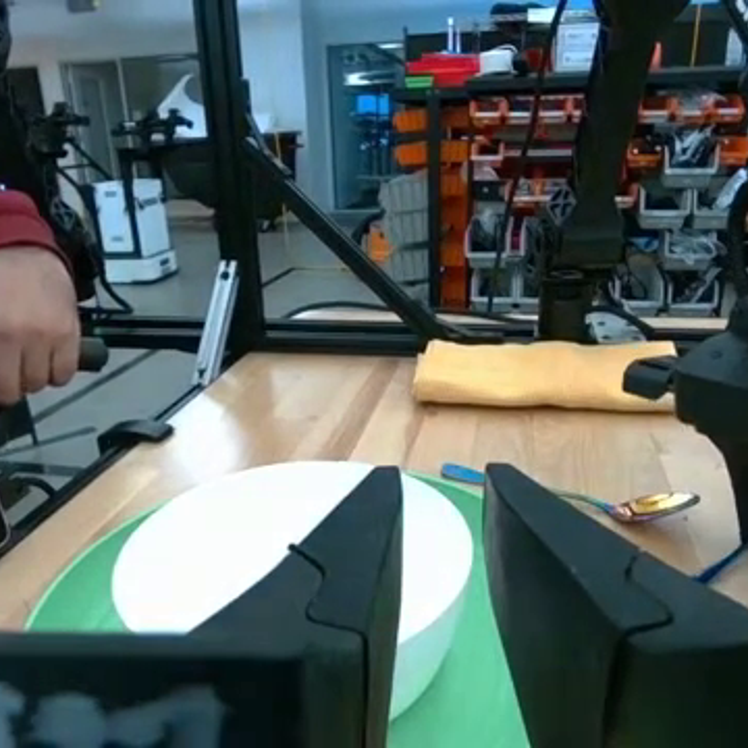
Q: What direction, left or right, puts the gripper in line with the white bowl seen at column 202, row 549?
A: left
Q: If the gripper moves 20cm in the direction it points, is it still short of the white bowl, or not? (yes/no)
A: No
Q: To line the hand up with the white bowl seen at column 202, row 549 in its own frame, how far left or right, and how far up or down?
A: 8.8cm to the left; 12.2cm down
